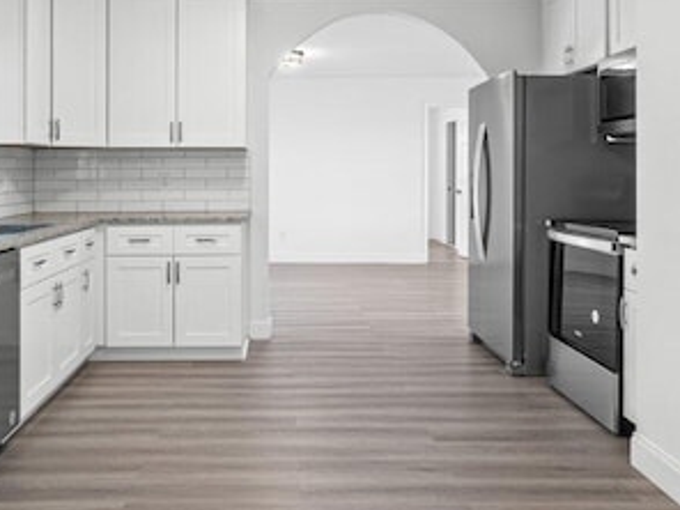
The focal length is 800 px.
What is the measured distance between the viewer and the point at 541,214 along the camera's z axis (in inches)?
176

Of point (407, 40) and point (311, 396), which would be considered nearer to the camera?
point (311, 396)

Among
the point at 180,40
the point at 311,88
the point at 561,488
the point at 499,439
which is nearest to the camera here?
the point at 561,488

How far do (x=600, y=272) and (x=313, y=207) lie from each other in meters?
7.06

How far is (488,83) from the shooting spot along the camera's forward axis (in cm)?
489

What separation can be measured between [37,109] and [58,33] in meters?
0.50

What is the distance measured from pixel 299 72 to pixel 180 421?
276 inches

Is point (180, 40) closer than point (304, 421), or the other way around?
point (304, 421)

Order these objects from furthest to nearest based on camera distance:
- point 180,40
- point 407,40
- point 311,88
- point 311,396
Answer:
point 311,88, point 407,40, point 180,40, point 311,396

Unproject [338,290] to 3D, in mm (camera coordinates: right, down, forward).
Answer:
(-2, 332, 7973)

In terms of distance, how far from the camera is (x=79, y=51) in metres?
4.99

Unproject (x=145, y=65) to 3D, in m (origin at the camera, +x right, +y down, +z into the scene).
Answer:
(-1.24, -1.22, 5.11)

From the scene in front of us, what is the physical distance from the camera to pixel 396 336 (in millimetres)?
5753

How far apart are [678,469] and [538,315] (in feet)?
5.82

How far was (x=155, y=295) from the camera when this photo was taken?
16.4 ft

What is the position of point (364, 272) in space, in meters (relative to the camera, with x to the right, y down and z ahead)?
(0.29, 0.18, 9.45)

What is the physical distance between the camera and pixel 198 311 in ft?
16.5

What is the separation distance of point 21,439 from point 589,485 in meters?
2.37

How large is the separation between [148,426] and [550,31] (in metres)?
3.43

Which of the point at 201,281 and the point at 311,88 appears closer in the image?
the point at 201,281

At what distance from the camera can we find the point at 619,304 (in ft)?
11.6

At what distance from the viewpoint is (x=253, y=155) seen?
5.49m

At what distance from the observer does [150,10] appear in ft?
16.7
